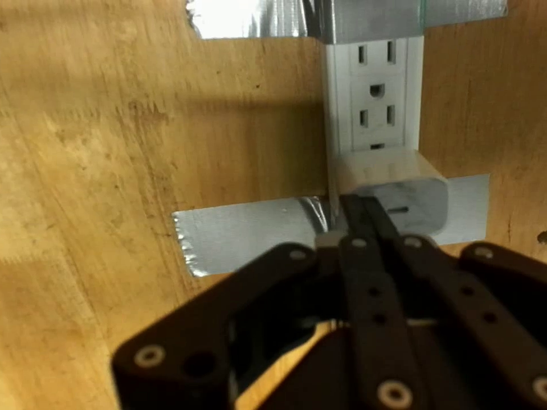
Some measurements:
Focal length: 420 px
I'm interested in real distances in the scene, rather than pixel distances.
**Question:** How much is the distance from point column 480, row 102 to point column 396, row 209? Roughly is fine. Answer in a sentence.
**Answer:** Measured in 3D, the distance from point column 480, row 102 to point column 396, row 209 is 91 mm.

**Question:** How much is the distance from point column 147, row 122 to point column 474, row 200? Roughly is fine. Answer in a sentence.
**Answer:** Measured in 3D, the distance from point column 147, row 122 to point column 474, row 200 is 195 mm.

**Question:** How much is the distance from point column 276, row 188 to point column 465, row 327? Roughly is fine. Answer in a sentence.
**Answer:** Measured in 3D, the distance from point column 276, row 188 to point column 465, row 327 is 168 mm.

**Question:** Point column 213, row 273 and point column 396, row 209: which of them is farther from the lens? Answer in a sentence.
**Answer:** Of point column 213, row 273 and point column 396, row 209, the camera is farther from point column 213, row 273.

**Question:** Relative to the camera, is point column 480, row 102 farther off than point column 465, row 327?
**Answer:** yes

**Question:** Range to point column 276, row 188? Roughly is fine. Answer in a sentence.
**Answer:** Judging by eye, point column 276, row 188 is 243 mm from the camera.

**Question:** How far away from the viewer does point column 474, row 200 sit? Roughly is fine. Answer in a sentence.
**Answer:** The z-distance from the camera to point column 474, row 200 is 250 mm.

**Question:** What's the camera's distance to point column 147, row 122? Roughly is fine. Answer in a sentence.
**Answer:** The picture puts point column 147, row 122 at a depth of 224 mm.

